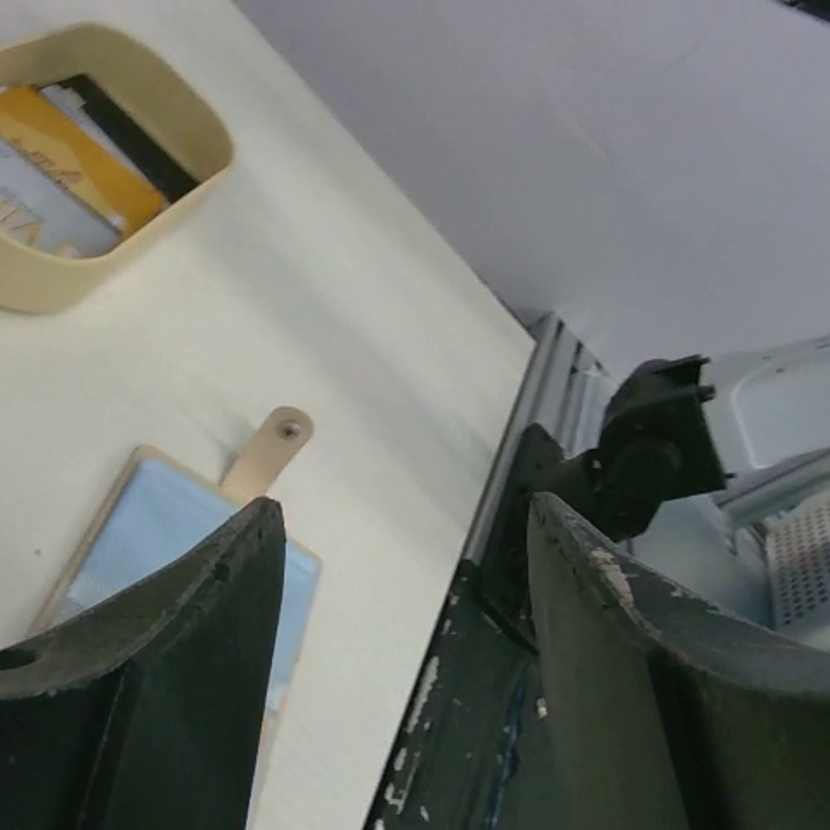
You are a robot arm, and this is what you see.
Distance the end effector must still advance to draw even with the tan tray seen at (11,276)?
Projected onto the approach axis, the distance from the fingertips to the tan tray seen at (11,276) comes to 14.8 cm.

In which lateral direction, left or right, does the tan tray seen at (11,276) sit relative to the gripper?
Measured against the claw, the tan tray seen at (11,276) lies left.

